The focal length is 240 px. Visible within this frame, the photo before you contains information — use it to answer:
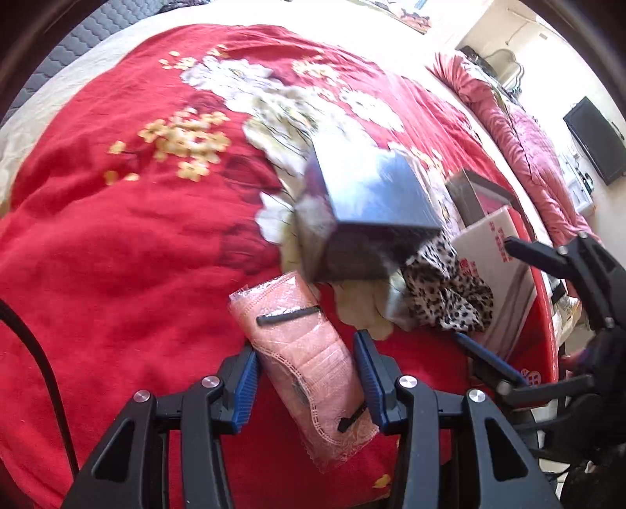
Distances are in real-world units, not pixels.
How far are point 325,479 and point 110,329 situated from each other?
0.543ft

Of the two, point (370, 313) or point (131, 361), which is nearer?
point (131, 361)

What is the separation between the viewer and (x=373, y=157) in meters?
0.14

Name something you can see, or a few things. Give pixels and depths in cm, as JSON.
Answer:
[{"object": "packaged pink face mask", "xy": [303, 354], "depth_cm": 10.2}]

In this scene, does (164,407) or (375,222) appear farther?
(375,222)

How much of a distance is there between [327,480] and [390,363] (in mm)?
104

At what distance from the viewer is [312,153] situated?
0.462 feet

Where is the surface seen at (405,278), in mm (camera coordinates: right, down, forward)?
(66, 3, 159)

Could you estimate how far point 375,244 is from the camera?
5.38 inches

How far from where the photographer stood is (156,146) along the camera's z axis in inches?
6.10

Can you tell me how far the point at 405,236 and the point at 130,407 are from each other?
0.16 metres

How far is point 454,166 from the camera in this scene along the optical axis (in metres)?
0.32

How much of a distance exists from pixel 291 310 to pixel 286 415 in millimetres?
69

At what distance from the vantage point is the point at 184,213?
0.14 metres

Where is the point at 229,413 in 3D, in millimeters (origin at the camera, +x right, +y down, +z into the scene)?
(-27, 46, 67)

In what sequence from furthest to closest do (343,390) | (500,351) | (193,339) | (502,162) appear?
(502,162), (500,351), (193,339), (343,390)

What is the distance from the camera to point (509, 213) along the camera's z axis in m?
0.15

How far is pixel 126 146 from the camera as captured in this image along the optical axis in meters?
0.14
